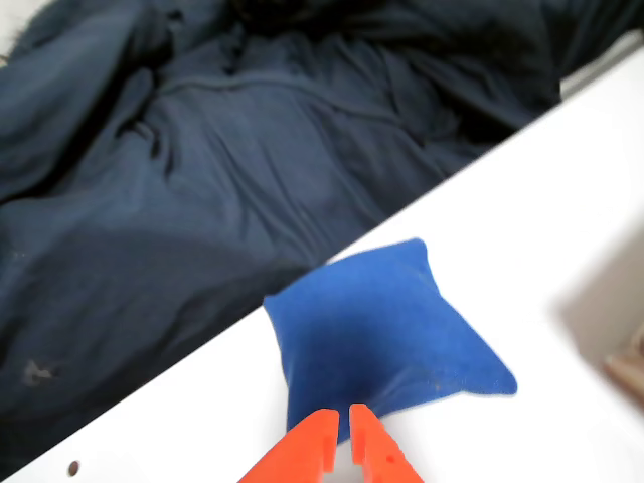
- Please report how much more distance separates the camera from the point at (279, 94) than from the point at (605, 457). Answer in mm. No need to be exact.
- 202 millimetres
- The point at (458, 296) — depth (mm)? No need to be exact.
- 169 millimetres
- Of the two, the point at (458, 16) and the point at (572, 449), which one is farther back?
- the point at (458, 16)
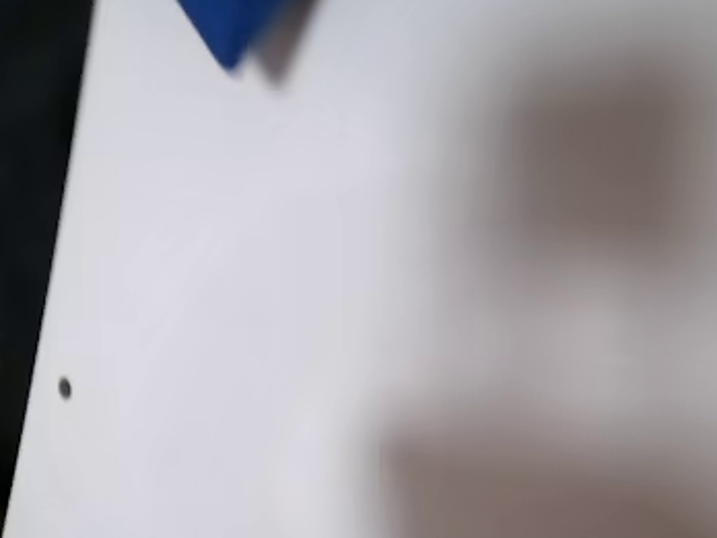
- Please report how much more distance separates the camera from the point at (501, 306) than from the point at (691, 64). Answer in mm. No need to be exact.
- 21 millimetres
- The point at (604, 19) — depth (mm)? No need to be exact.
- 128 millimetres
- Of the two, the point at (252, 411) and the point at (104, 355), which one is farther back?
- the point at (104, 355)
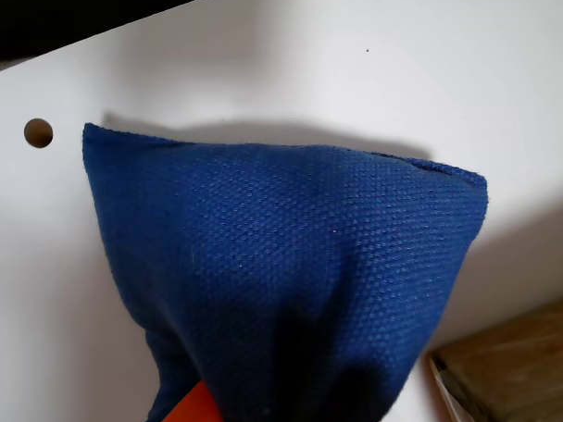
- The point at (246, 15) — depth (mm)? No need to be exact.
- 79 millimetres
